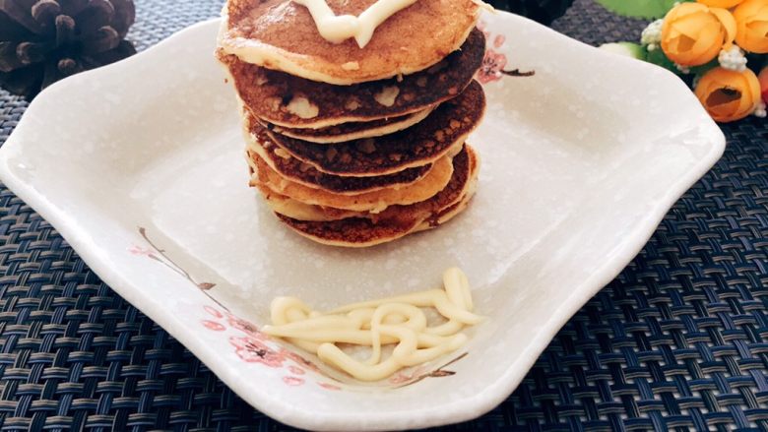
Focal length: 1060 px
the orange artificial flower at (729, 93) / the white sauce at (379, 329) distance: 181mm
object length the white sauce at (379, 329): 67mm
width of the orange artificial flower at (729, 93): 25mm
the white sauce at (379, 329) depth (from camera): 326mm
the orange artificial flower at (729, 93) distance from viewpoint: 413mm
